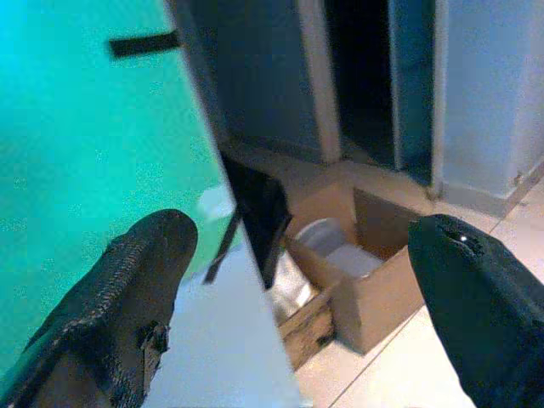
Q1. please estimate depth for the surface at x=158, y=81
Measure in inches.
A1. 14.1

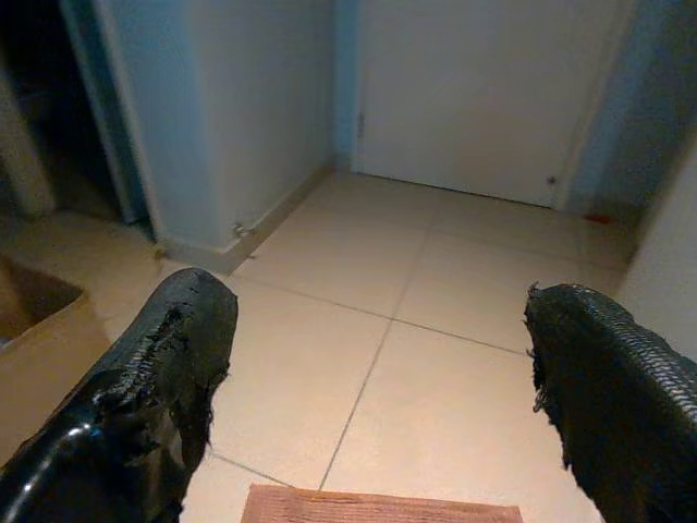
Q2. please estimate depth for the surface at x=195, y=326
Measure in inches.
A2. 3.0

